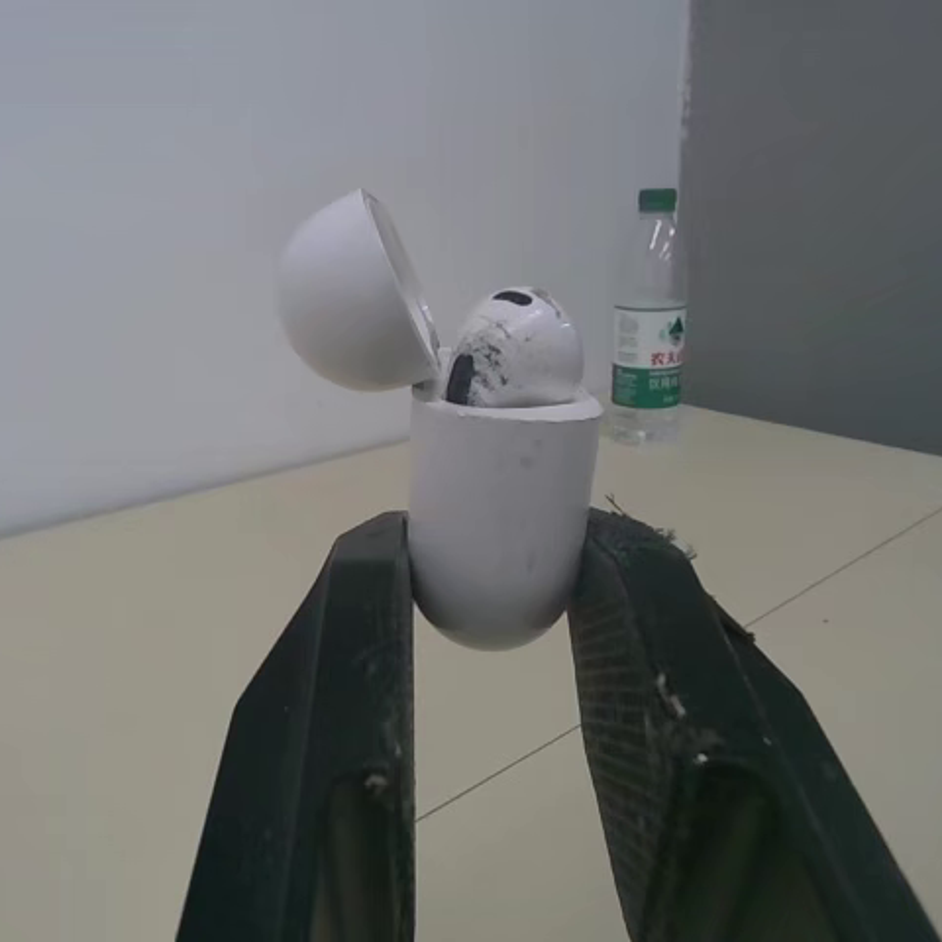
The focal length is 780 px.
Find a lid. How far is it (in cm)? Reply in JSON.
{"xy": [352, 293], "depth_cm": 7.7}
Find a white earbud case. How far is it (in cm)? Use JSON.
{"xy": [505, 511], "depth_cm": 8.1}
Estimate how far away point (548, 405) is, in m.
0.084
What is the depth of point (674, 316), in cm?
71.3
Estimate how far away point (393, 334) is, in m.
0.079
